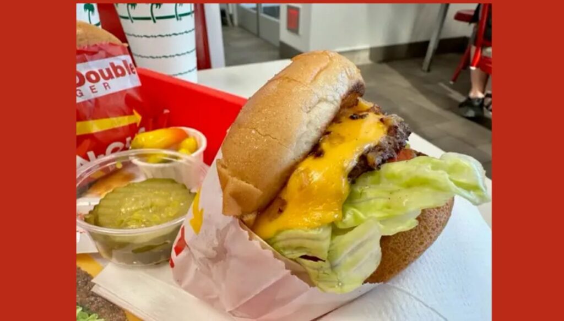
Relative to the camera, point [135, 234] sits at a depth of 14.0 inches.
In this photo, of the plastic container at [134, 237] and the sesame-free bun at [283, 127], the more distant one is the plastic container.
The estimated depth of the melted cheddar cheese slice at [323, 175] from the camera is 11.0 inches.
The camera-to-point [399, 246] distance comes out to 12.0 inches.
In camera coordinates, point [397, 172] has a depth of 11.6 inches.
